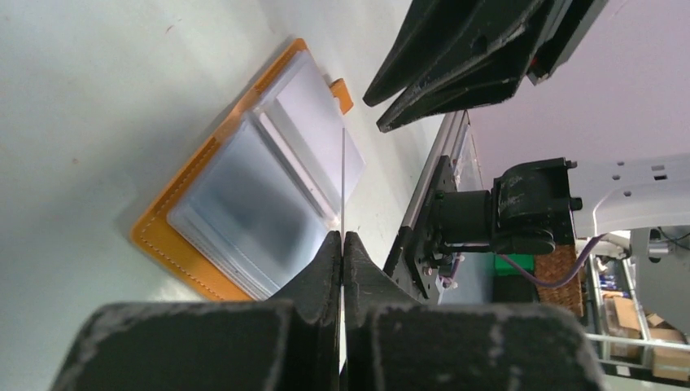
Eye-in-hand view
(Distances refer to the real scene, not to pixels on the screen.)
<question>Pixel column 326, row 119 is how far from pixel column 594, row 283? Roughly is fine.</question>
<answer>439 centimeters or so.</answer>
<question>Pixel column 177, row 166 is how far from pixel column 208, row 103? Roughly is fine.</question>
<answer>4 centimeters or so.</answer>
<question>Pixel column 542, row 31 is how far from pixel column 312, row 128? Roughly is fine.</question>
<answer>13 centimeters or so.</answer>
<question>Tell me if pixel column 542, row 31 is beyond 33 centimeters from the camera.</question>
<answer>no</answer>
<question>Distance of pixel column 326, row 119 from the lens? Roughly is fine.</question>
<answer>Approximately 23 centimeters.</answer>
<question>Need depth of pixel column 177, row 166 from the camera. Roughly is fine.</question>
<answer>The camera is 15 centimeters from pixel column 177, row 166.</answer>
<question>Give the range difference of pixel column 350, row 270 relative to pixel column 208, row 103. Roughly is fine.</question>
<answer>That's about -7 centimeters.</answer>
